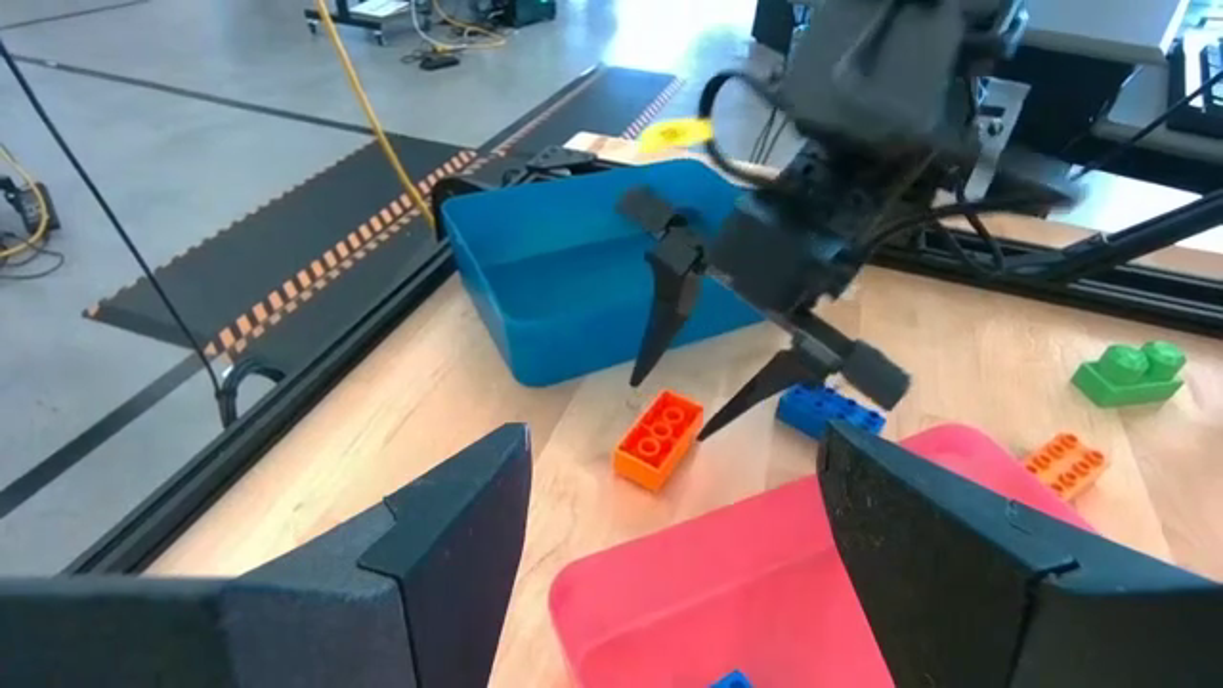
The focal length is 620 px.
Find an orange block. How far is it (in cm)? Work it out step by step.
Location: (652, 450)
Edges: (636, 423), (682, 456)
Size in pixels = √((682 − 636)² + (456 − 423)²) = 57 px
Actual size ≈ 3.7 cm
Depth = focal length × actual size ÷ size in pixels = 620 × 3.7 ÷ 57 = 40.2 cm
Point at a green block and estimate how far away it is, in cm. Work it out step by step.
Location: (1132, 379)
Edges: (1126, 347), (1131, 404)
Size in pixels = √((1131 − 1126)² + (404 − 347)²) = 57 px
Actual size ≈ 4.3 cm
Depth = focal length × actual size ÷ size in pixels = 620 × 4.3 ÷ 57 = 46.8 cm
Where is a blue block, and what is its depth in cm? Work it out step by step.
Location: (809, 408)
Edges: (819, 438), (840, 395)
Size in pixels = √((840 − 819)² + (438 − 395)²) = 48 px
Actual size ≈ 3.2 cm
Depth = focal length × actual size ÷ size in pixels = 620 × 3.2 ÷ 48 = 41.3 cm
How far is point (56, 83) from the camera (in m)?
3.127
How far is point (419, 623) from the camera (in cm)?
6.3
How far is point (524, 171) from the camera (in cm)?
66.0
